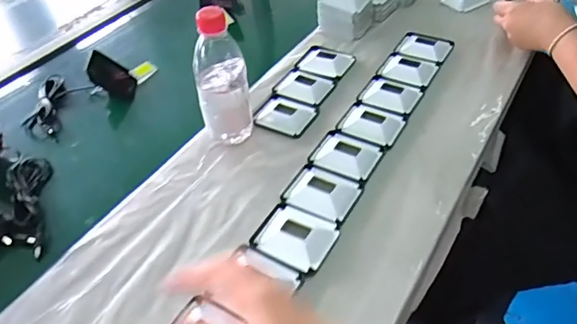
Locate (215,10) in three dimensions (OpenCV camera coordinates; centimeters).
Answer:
(-8.1, -16.9, 52.0)

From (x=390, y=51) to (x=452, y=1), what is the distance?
0.207 m

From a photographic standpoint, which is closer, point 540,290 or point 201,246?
point 201,246

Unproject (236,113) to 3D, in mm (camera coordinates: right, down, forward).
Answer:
(-65, -61, 586)

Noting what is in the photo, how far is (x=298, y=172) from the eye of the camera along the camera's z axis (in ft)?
1.856

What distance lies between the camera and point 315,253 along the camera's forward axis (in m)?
0.474

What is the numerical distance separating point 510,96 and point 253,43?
0.909 meters

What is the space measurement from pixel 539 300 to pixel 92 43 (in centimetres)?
96.3

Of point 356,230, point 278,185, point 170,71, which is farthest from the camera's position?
point 170,71

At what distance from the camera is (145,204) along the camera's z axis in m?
0.556

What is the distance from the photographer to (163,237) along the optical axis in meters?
0.518

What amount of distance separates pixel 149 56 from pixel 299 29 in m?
0.643

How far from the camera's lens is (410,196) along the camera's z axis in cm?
53.4

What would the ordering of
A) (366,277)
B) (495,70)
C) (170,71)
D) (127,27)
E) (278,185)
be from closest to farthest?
(366,277), (278,185), (495,70), (170,71), (127,27)

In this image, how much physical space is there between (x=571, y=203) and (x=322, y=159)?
427 mm

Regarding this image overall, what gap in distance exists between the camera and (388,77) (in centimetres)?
68.3

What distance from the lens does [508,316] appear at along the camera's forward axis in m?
0.930

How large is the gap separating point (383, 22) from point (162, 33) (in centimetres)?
41.2

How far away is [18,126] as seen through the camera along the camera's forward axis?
70.6 cm

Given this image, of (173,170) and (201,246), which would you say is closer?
(201,246)

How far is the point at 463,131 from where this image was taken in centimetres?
58.8

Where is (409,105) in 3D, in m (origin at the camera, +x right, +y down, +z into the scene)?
(0.166, -0.078, 0.639)

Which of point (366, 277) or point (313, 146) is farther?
point (313, 146)
